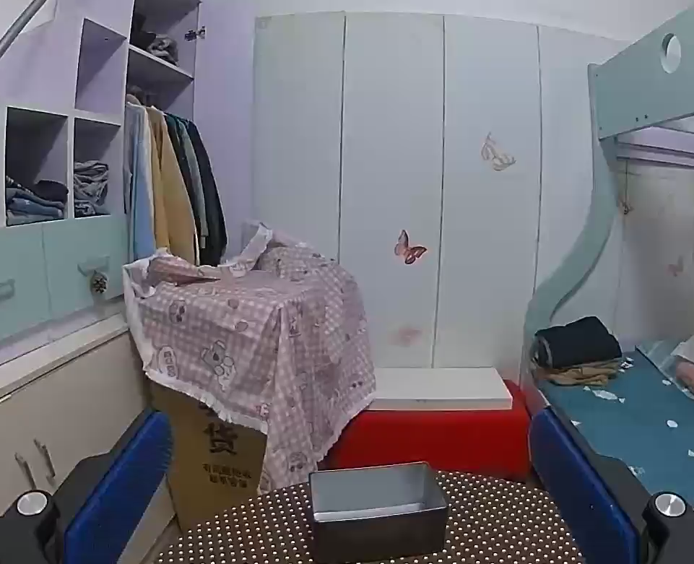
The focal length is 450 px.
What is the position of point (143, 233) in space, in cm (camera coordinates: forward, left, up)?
(126.8, 62.5, 14.9)

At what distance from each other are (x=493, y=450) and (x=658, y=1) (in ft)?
7.130

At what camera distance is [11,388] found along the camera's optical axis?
69.1cm

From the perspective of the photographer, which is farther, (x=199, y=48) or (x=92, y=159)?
(x=199, y=48)

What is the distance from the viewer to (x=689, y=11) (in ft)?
2.494

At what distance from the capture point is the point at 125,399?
3.566ft

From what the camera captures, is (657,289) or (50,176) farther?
(657,289)

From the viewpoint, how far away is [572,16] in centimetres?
150.9

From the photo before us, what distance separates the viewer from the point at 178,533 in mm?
1302

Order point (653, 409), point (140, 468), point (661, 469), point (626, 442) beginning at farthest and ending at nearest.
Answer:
point (653, 409) → point (626, 442) → point (661, 469) → point (140, 468)

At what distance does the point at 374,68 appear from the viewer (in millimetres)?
1660

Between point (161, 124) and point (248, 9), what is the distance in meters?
0.702

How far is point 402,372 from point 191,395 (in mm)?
952

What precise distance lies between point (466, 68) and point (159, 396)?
64.11 inches

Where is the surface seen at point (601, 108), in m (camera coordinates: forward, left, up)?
(1.481, -1.015, 0.696)

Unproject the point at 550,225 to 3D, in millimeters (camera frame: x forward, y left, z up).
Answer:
(1680, -828, 231)

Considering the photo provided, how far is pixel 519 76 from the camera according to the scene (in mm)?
1589

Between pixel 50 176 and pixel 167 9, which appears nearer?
pixel 50 176

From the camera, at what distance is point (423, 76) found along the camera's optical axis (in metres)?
1.644

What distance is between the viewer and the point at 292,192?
1.782 m

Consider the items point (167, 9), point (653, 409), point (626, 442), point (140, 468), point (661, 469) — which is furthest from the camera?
point (167, 9)

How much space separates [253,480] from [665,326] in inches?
72.08

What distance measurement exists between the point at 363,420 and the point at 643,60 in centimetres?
157.6
